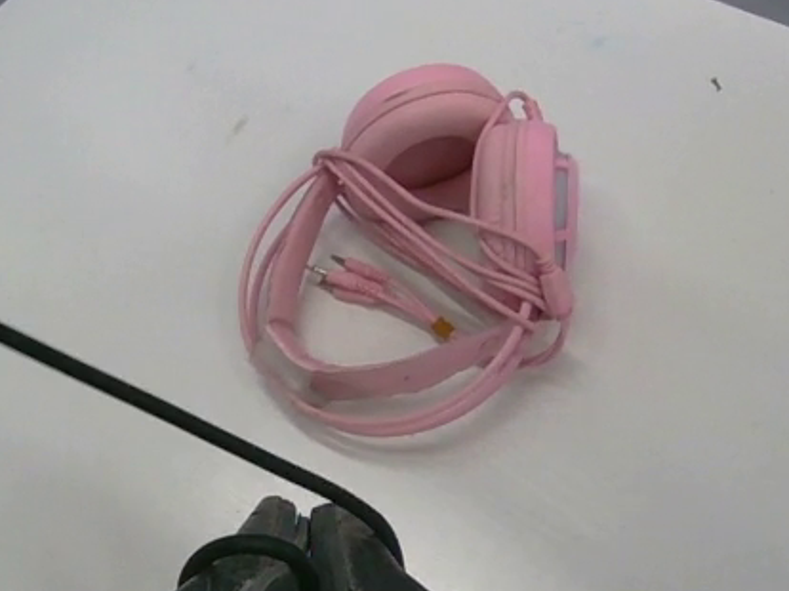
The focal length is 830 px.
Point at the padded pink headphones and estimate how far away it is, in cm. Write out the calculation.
Pixel: (443, 155)
Endpoints: (304, 412), (545, 122)
Size in pixels = sqrt((545 - 304)**2 + (412 - 122)**2) = 377 px
Actual size ~ 20.3 cm
Distance = focal length * actual size / size in pixels = 830 * 20.3 / 377 = 44.7 cm
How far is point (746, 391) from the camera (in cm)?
45.7
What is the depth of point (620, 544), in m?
0.43
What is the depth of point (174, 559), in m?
0.46
